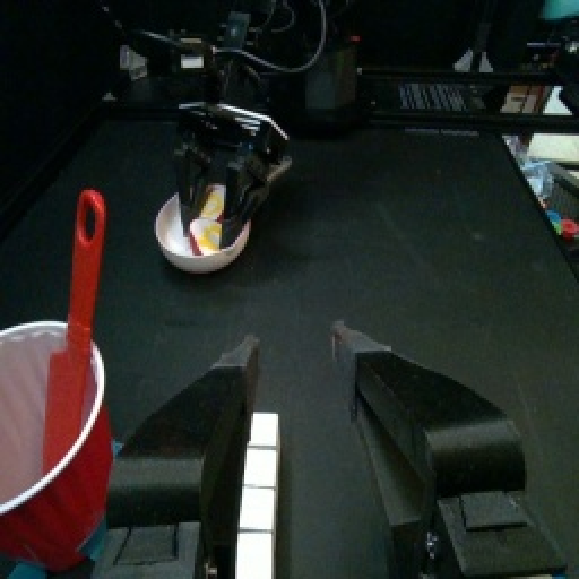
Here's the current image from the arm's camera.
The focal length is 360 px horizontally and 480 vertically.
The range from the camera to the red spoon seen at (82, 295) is twenty-one centimetres.
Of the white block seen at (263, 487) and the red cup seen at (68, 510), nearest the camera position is the red cup.
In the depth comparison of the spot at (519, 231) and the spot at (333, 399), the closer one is the spot at (333, 399).
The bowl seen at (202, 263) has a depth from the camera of forty-one centimetres.
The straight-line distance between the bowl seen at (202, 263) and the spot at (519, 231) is forty-one centimetres.
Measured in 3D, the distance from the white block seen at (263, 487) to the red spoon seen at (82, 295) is fifteen centimetres.
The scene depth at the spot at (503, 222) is forty-eight centimetres.
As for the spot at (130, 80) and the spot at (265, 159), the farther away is the spot at (130, 80).
